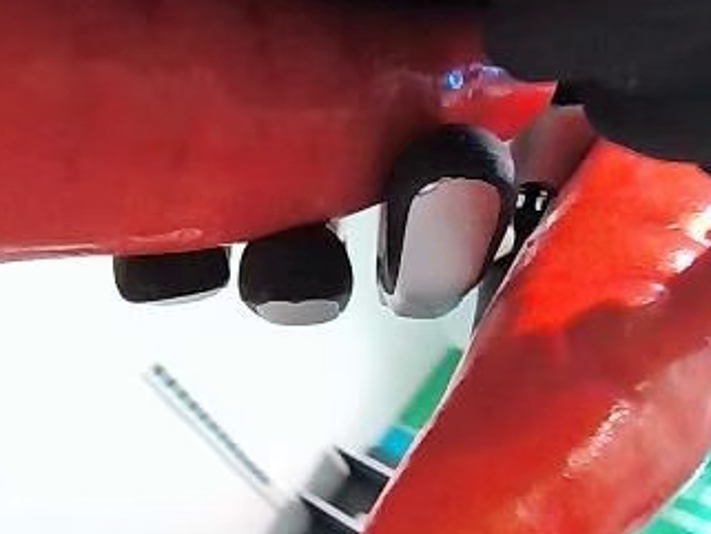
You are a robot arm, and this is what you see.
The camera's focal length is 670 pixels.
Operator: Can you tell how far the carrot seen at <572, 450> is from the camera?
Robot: 85 millimeters
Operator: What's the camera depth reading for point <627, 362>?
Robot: 89 millimeters
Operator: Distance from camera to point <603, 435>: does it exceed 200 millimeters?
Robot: no
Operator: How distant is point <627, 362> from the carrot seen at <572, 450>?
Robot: 14 millimeters
